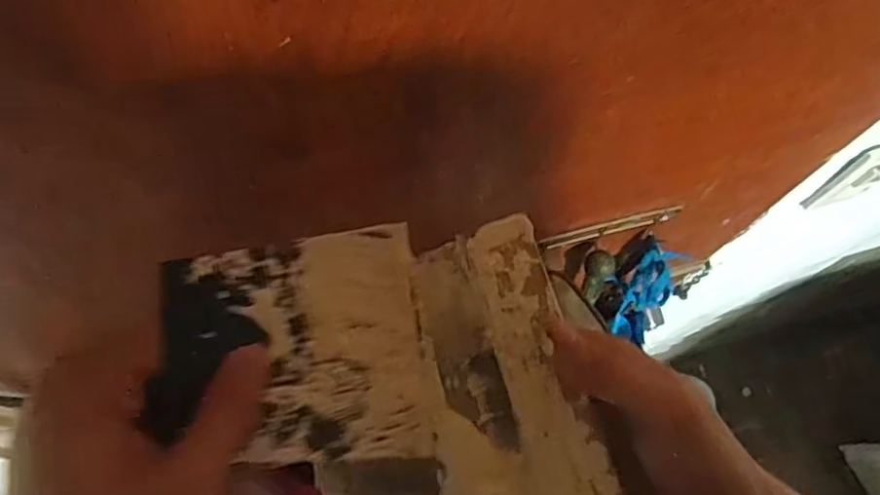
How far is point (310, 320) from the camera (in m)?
0.247
